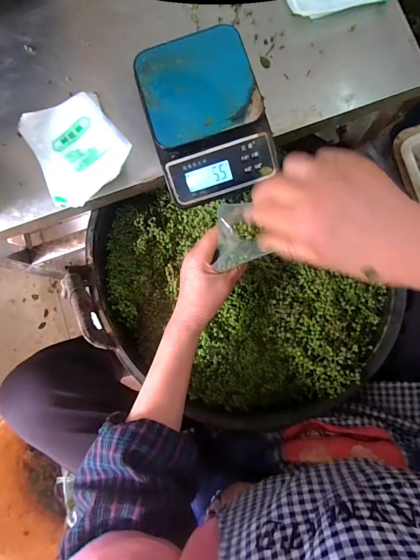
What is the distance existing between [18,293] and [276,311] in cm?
86.6

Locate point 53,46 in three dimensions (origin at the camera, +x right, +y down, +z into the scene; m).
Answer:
(-0.250, -0.373, 0.528)

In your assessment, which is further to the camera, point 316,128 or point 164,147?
point 316,128

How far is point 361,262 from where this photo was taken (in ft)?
0.741

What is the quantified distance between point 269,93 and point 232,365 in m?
0.400

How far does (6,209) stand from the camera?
1.624ft

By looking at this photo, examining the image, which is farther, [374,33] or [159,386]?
[374,33]

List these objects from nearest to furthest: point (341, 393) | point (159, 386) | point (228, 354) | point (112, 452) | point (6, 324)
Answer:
point (112, 452)
point (159, 386)
point (341, 393)
point (228, 354)
point (6, 324)

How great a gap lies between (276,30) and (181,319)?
45.2 cm

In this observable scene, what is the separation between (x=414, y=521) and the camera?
0.671 feet

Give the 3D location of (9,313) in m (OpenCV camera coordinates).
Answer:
(-0.589, 0.098, 0.968)

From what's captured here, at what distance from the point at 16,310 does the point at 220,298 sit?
82.1 cm

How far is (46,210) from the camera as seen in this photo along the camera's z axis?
485 millimetres

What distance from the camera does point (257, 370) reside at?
1.529 ft

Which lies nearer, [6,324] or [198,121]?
[198,121]

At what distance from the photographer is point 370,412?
428mm

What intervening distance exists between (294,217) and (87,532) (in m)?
0.308

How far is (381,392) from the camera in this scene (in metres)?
0.440

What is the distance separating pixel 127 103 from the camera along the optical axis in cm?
49.7

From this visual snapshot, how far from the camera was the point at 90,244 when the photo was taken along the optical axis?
50.0cm

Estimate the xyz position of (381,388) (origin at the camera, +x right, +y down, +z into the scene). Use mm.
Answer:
(229, 145, 440)

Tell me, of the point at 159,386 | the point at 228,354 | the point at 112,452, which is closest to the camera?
the point at 112,452

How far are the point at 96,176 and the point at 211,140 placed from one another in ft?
0.544
